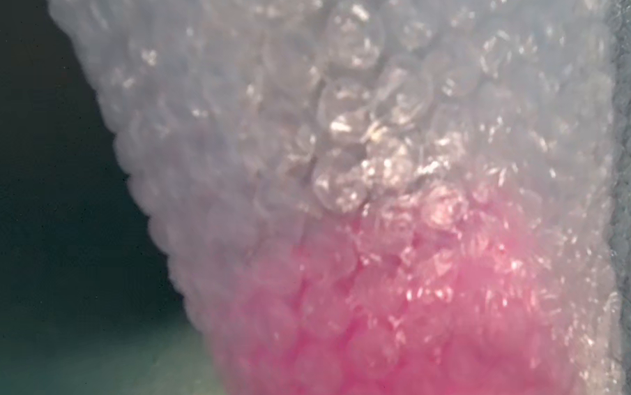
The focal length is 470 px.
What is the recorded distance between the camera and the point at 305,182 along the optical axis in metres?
0.071

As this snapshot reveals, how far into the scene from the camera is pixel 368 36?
0.066 m

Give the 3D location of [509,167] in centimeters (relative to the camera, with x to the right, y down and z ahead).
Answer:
(3.3, -0.5, 7.5)

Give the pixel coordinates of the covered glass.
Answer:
(397,376)

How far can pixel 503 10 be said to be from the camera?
0.230 ft

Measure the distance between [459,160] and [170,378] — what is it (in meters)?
0.129

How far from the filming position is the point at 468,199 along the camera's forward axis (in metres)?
0.073

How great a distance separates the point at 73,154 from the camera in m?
0.156

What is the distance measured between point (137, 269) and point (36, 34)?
70mm

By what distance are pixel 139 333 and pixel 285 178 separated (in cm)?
11.1

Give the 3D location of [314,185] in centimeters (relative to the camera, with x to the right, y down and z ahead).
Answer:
(0.0, -0.2, 7.1)

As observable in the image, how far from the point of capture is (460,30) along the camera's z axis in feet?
0.223

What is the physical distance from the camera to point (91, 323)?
6.32 inches

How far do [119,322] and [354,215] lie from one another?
0.382 ft

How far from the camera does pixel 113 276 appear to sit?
0.525 feet
